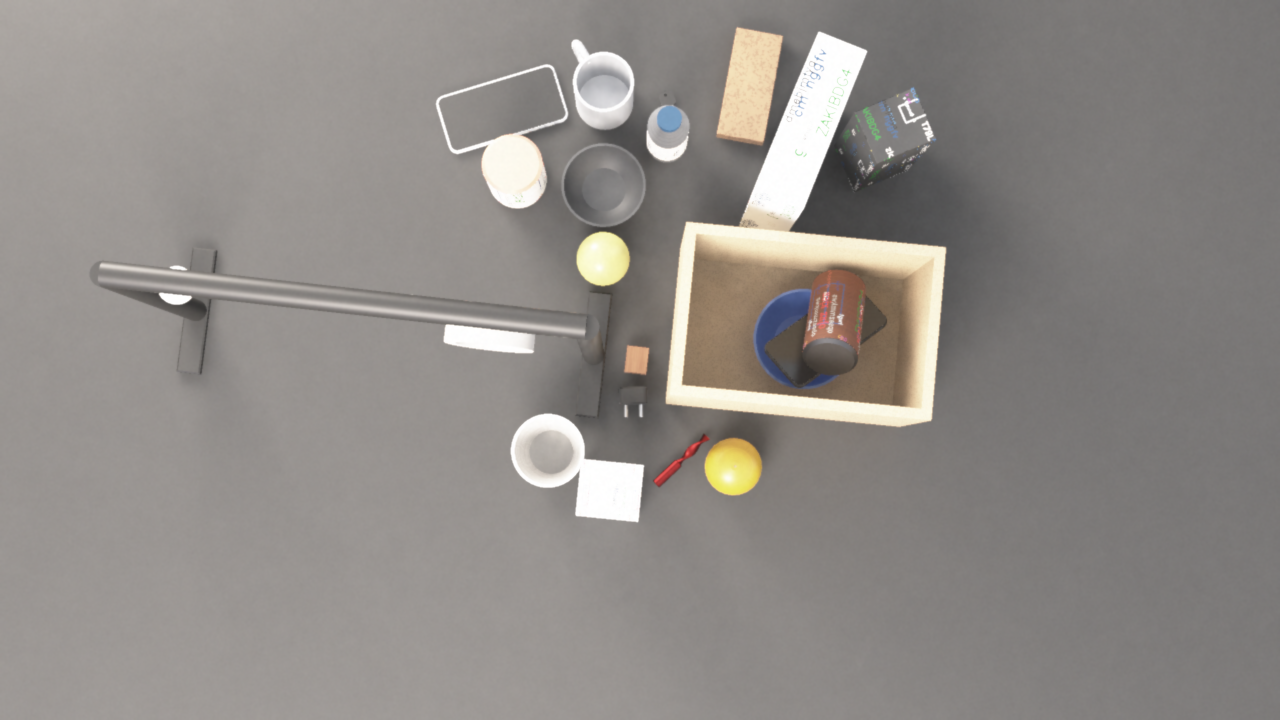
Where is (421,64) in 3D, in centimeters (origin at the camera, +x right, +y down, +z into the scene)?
(-28.3, -38.2, 213.5)

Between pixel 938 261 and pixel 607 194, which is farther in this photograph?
pixel 607 194

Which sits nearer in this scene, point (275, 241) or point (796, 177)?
point (796, 177)

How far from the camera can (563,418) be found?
2008 mm

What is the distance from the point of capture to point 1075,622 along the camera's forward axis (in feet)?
6.855

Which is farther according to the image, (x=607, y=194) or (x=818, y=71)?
(x=607, y=194)

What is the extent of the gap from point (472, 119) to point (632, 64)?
8.62 inches

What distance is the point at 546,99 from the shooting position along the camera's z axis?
6.971 feet

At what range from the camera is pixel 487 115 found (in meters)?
2.123

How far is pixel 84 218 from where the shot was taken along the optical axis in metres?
2.118

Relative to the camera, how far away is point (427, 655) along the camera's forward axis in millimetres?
2080

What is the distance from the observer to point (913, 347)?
1.985m

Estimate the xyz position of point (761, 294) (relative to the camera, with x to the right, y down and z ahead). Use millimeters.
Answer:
(156, -84, 2114)

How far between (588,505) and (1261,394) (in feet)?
2.910

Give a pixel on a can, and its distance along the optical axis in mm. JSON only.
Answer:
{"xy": [834, 322], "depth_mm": 1950}

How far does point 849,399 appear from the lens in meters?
2.105

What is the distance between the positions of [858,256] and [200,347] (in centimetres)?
83.5

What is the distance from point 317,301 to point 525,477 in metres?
0.404
